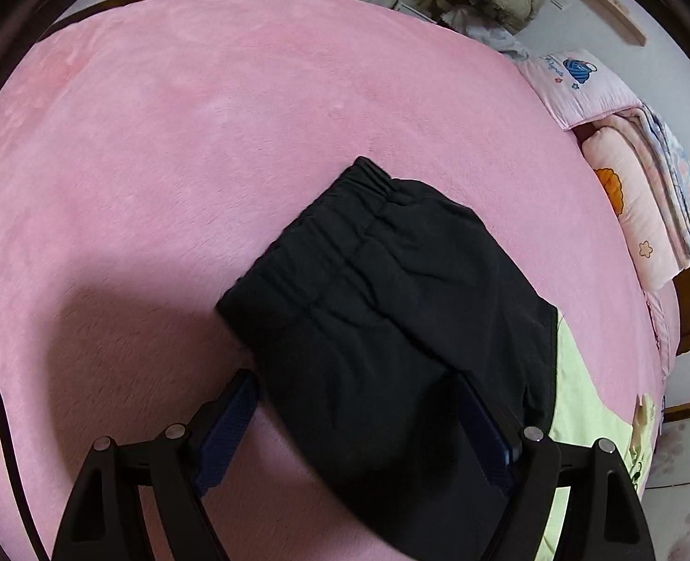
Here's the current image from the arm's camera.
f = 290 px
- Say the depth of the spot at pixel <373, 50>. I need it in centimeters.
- The spot at pixel <373, 50> sits about 16.6 cm away.
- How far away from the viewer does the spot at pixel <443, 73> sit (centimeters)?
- Depth: 21.2 cm.
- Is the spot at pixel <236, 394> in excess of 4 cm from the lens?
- Yes
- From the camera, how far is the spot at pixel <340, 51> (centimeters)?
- The spot at pixel <340, 51> sits about 14.9 cm away.
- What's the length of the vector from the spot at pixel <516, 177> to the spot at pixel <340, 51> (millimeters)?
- It comes to 162 mm.
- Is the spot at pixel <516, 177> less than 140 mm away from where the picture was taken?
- No
